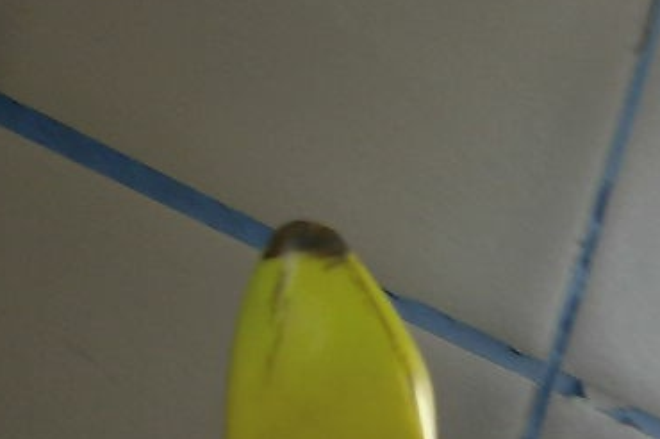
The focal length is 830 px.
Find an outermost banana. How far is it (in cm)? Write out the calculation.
Position in the image: (330, 425)
Edges: (229, 398), (432, 398)
Size in pixels = 432 - 229 = 203 px
Actual size ≈ 3.6 cm
Depth = focal length * actual size / size in pixels = 830 * 3.6 / 203 = 14.7 cm
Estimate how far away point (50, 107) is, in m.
0.28
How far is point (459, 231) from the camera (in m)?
0.36
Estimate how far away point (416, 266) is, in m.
0.35
